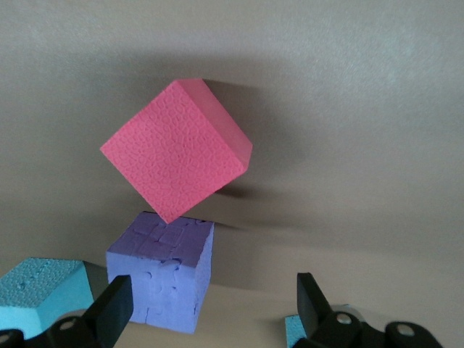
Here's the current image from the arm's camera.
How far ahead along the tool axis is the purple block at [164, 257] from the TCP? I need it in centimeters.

2.3 cm

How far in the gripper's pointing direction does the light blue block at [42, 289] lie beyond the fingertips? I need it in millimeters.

64 mm

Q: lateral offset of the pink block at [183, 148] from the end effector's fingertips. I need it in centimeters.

left by 1.7 cm

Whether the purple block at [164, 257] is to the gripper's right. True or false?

false

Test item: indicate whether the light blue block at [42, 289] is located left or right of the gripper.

left

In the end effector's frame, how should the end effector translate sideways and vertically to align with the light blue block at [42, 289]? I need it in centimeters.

left by 14.7 cm, then down by 4.3 cm

